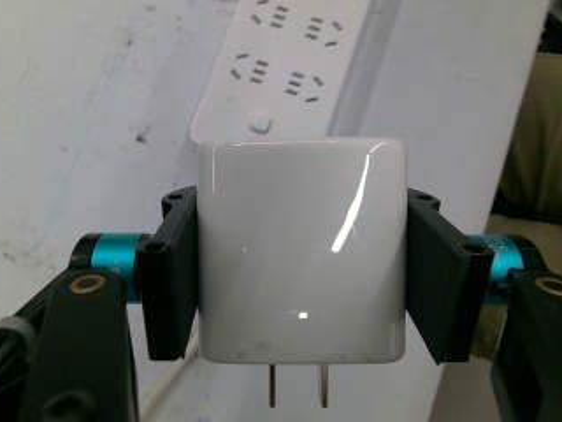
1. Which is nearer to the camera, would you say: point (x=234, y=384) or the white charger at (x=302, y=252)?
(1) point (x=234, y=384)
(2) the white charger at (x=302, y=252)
2
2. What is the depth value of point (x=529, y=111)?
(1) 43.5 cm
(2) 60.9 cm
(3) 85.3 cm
1
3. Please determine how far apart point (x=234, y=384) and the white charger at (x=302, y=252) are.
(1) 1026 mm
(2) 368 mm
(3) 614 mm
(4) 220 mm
4
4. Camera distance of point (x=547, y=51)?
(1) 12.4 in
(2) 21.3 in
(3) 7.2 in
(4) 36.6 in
4
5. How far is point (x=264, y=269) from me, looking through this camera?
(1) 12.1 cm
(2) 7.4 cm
2
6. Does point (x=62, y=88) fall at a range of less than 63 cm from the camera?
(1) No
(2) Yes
2
